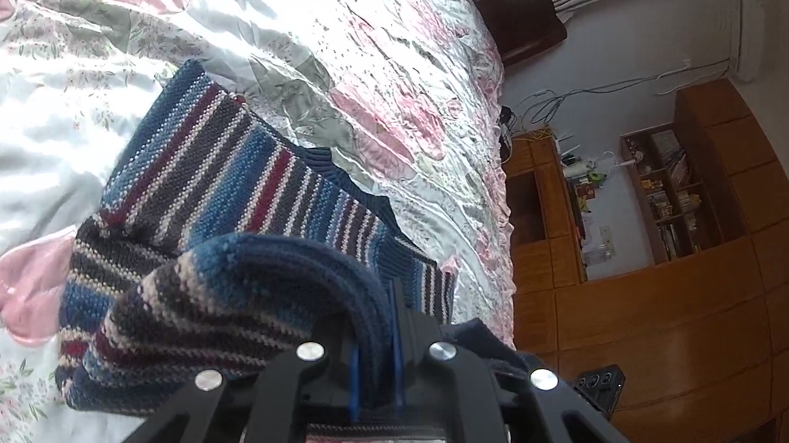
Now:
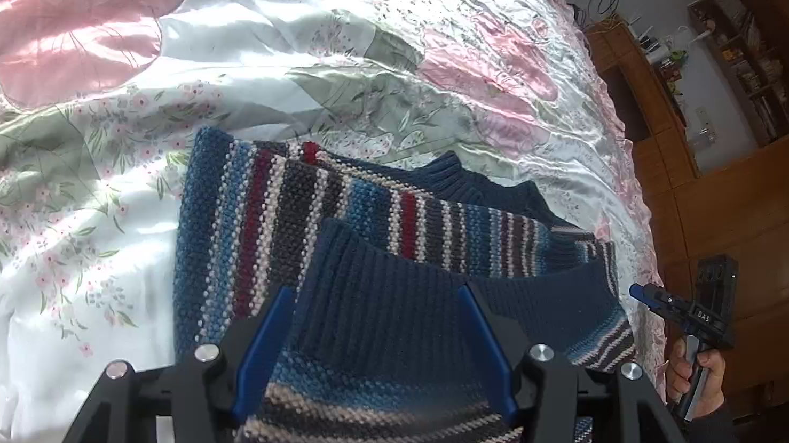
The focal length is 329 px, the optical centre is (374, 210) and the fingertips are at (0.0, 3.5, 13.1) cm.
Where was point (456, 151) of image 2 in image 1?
[331, 149]
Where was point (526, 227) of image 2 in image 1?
[367, 217]
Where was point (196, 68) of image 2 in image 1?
[200, 28]
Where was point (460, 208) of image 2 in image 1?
[318, 177]
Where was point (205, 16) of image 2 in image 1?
[216, 2]
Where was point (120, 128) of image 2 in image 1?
[151, 35]
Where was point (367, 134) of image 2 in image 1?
[276, 111]
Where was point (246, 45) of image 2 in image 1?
[230, 29]
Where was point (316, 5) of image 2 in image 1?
[280, 25]
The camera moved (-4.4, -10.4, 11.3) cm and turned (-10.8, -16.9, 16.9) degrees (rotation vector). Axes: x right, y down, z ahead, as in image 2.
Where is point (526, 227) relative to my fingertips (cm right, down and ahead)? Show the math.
Match in image 1: (367, 217)
Lens distortion: small
Without the rotation = (367, 217) rotated by (10.8, 16.9, -16.9) degrees = (459, 141)
Shift in y = 141 - 227 = -86 px
Pixels from centre = 141 - 210 = -69 px
Depth = (focal length * move down - pixels from centre * move ahead) / shift = (329 * (-10.4) - (-69) * 11.3) / (-86) = (-3421.6 - (-779.7)) / (-86) = -2641.9 / (-86) = 30.7 cm
Right of the camera ~ 15.4 cm
Down from the camera ~ 1.8 cm
From the fingertips = (right, down, depth) - fingertips = (15.4, 1.8, 30.7) - (0.0, 3.5, 13.1) = (15.4, -1.7, 17.6) cm
Between the fingers? no
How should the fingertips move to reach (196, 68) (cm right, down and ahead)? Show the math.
Match in image 1: (200, 28)
Lens distortion: too large to triangulate
Depth by eye ~ 17.7 cm
Right of the camera ~ -11.6 cm
Down from the camera ~ -9.2 cm
From the fingertips = (right, down, depth) - fingertips = (-11.6, -9.2, 17.7) - (0.0, 3.5, 13.1) = (-11.6, -12.7, 4.6) cm
Between the fingers? no
